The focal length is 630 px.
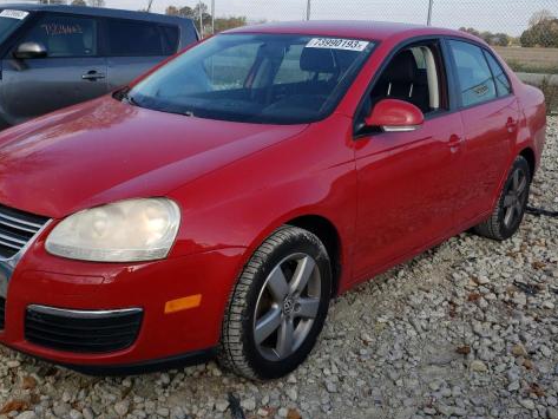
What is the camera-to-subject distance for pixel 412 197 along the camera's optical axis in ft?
11.3

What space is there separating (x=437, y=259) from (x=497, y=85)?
1.29 m

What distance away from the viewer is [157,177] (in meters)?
2.47

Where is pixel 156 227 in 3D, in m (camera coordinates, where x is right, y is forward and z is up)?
(-0.46, 2.33, -0.07)

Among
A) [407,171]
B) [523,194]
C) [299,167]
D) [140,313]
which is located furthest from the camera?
[523,194]

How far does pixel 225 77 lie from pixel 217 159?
1.23m

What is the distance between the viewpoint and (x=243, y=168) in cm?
257

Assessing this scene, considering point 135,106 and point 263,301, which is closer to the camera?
point 263,301

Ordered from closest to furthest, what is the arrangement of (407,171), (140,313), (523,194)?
(140,313), (407,171), (523,194)

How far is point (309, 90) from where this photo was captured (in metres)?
3.24

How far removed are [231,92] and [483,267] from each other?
86.2 inches

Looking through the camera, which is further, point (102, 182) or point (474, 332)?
point (474, 332)

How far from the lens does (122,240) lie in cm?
230

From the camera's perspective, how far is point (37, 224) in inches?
92.9

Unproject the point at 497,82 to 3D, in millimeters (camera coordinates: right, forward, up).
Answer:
(1544, 4498, 902)

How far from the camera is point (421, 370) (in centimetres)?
310

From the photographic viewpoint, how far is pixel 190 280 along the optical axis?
2.36 meters

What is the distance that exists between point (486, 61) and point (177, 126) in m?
2.50

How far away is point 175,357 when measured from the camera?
246 cm

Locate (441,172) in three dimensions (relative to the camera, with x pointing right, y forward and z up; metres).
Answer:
(0.93, 3.63, 0.21)

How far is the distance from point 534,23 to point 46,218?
11.5m

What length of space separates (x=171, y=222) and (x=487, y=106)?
2.66 meters

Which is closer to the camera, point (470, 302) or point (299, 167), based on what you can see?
point (299, 167)
